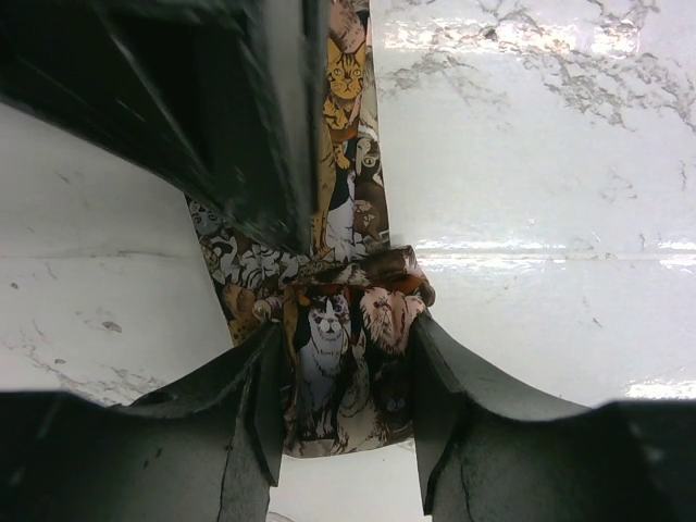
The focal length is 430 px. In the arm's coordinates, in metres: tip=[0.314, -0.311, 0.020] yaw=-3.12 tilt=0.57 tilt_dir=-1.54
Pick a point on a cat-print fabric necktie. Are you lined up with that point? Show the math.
Cat-print fabric necktie: at (346, 299)
Going straight down, the gripper lands at: (349, 316)
Error right in the picture ≈ 0.000 m
Error up in the picture ≈ 0.017 m
Picture right, in the arm's axes = (cos(yaw), sin(yaw)) = (cos(-3.12), sin(-3.12)) = (-1.000, -0.022)
Picture up, in the arm's axes = (-sin(yaw), cos(yaw)) = (0.022, -1.000)
Move = error right × picture right + error up × picture up = 0.000 × (-1.000, -0.022) + 0.017 × (0.022, -1.000) = (0.000, -0.017) m
New position = tip + move = (0.314, -0.311) + (0.000, -0.017) = (0.314, -0.328) m
Length of the move = √(0.000² + (-0.017)²) = 0.017 m
Lined up (within 0.02 m)? 0.017 < 0.02, so yes
